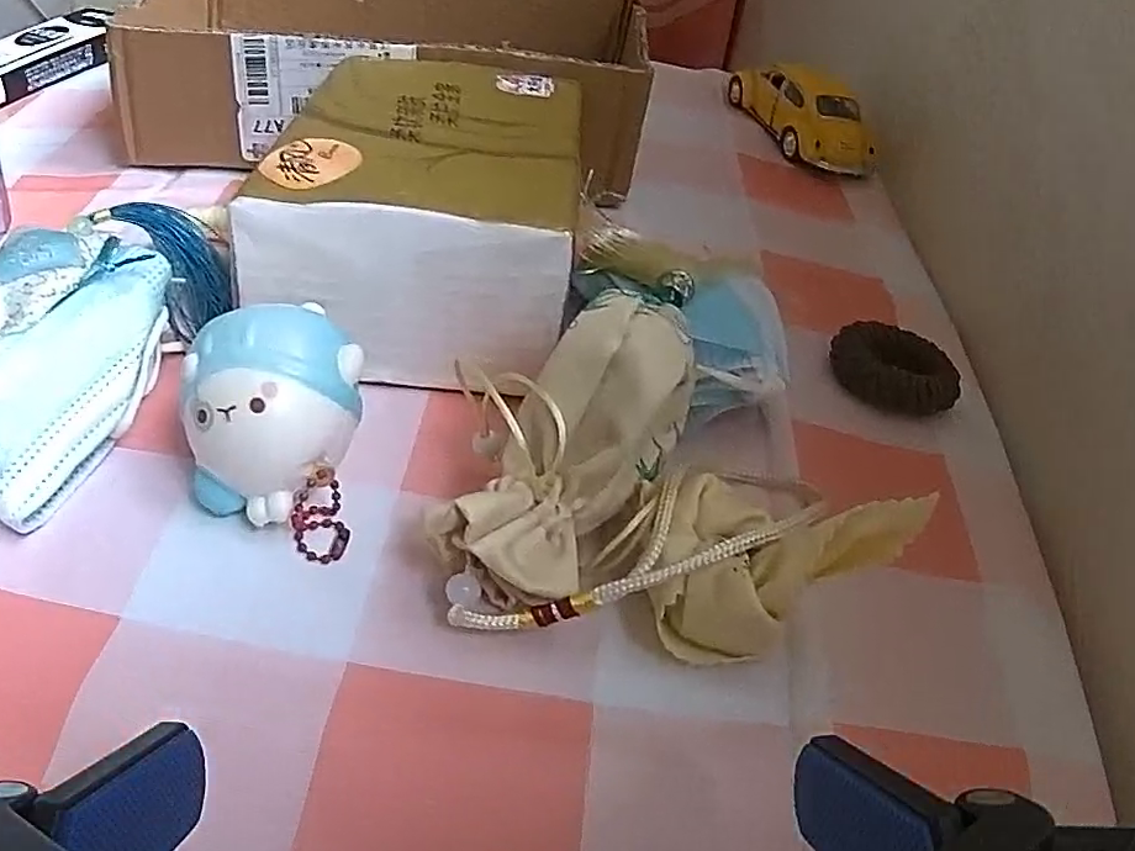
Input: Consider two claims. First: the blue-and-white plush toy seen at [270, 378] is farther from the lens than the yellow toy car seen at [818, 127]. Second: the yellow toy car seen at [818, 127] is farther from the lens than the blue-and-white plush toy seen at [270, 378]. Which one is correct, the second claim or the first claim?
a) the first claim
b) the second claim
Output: b
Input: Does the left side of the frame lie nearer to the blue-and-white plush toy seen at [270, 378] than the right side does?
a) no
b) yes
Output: b
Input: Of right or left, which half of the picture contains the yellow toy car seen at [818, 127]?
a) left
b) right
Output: b
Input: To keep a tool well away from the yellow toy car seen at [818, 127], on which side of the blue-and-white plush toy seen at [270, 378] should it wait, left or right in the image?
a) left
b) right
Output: a
